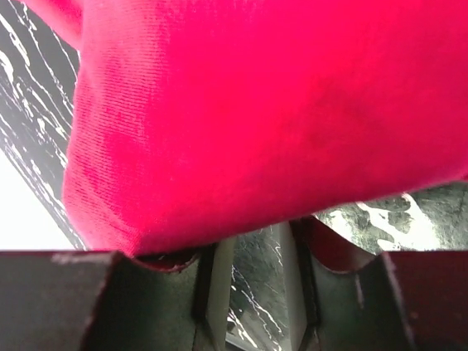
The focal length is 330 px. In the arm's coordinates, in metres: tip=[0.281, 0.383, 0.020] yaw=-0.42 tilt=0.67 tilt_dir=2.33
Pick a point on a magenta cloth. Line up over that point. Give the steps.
Magenta cloth: pixel (282, 94)
Going straight down, the gripper lands at: (267, 187)
Error right in the image ≈ 0.032 m
Error up in the image ≈ 0.072 m
Image right, in the arm's axes = (cos(yaw), sin(yaw)) = (cos(-0.42), sin(-0.42)) = (0.913, -0.408)
Image up, in the arm's axes = (-sin(yaw), cos(yaw)) = (0.408, 0.913)
Move = error right * image right + error up * image up = 0.032 * (0.913, -0.408) + 0.072 * (0.408, 0.913) = (0.059, 0.053) m
New position = tip + move = (0.281, 0.383) + (0.059, 0.053) = (0.340, 0.436) m
Distance to move = sqrt(0.059^2 + 0.053^2) = 0.079 m
Already lined up (within 0.02 m)? 0.079 >= 0.02, so no
